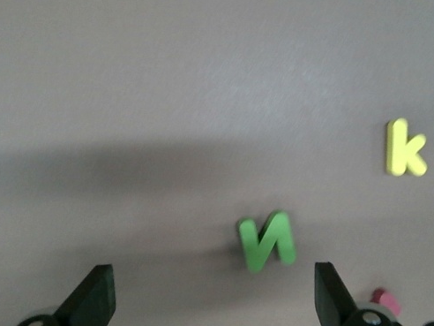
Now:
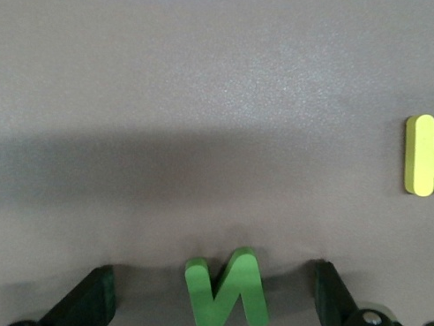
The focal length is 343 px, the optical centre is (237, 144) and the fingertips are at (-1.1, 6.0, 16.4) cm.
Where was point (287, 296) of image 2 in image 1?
[307, 242]
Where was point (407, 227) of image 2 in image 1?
[387, 197]
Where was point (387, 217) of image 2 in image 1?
[374, 191]
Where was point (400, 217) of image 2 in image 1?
[383, 191]
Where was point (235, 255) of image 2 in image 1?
[272, 215]
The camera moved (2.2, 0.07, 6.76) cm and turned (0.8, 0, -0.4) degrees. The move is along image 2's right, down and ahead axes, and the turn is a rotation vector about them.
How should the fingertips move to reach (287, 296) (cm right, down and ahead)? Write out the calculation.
Match in image 1: (307, 242)
Lens distortion: small
Corrected for the turn = (307, 242) rotated by (-0.8, 0, 0.4) degrees = (307, 248)
Disparity in y = 248 − 296 = -48 px
Pixels from centre = 248 − 144 = 104 px
Depth = (focal length × move down − pixels from centre × move ahead) / disparity = (343 × 0.07 − 104 × 6.76) / (-48) = (24.01 − 703.04) / (-48) = -679.03 / (-48) = 14.1 cm
Right of the camera = (x − centre x) × depth / focal length = (287 − 237) × 14.1 / 343 = 2.1 cm
Down from the camera = (y − centre y) × depth / focal length = (296 − 144) × 14.1 / 343 = 6.2 cm
Offset = (right, down, depth) − fingertips = (2.1, 6.2, 14.1) − (-1.1, 6.0, 16.4) = (3.2, 0.2, -2.3) cm
If I closed now, would that point be between the fingertips? maybe
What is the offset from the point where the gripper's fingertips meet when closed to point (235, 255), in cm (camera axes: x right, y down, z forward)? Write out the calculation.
Match in image 1: (272, 215)
Lens distortion: small
Corrected for the turn = (272, 215) rotated by (-0.8, 0, 0.4) degrees = (272, 220)
Disparity in x = 272 − 235 = 37 px
Pixels from centre = 272 − 237 = 35 px
Depth = (focal length × move right − pixels from centre × move ahead) / disparity = (343 × 2.2 − 35 × 6.76) / 37 = (754.6 − 236.6) / 37 = 518 / 37 = 14.0 cm
Right of the camera = (x − centre x) × depth / focal length = (235 − 237) × 14.0 / 343 = -0.1 cm
Down from the camera = (y − centre y) × depth / focal length = (255 − 144) × 14.0 / 343 = 4.5 cm
Offset = (right, down, depth) − fingertips = (-0.1, 4.5, 14.0) − (-1.1, 6.0, 16.4) = (1.0, -1.5, -2.4) cm
If I closed now, would that point be between the fingertips? maybe
